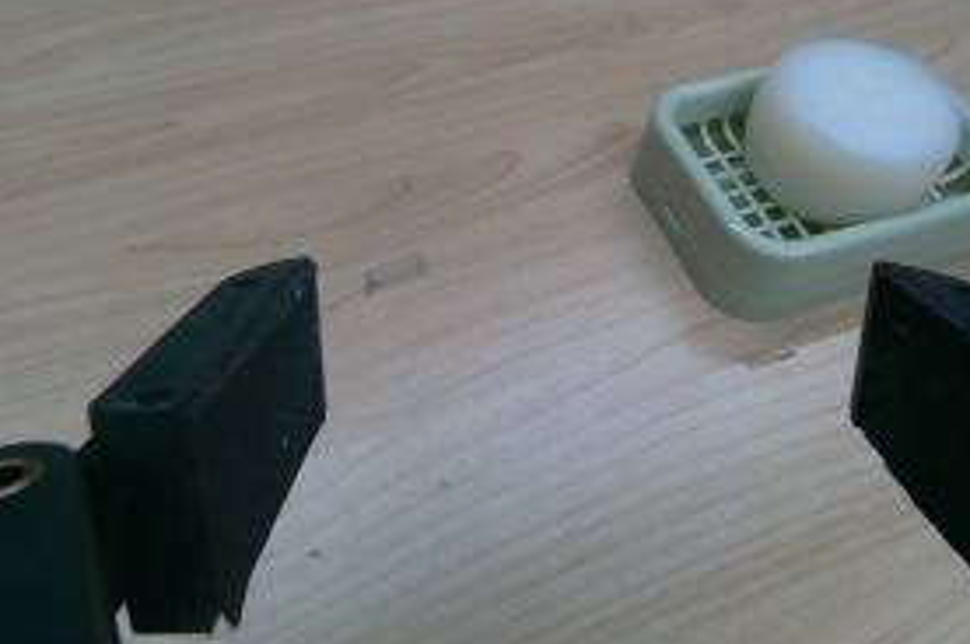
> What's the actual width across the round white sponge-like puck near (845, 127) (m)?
0.067 metres, roughly.
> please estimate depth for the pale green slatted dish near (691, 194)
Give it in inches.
9.8 inches or so.
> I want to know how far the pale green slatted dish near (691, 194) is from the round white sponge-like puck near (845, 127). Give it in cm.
Around 5.2 centimetres.
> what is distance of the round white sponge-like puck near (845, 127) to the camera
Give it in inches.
It's about 9.4 inches away.
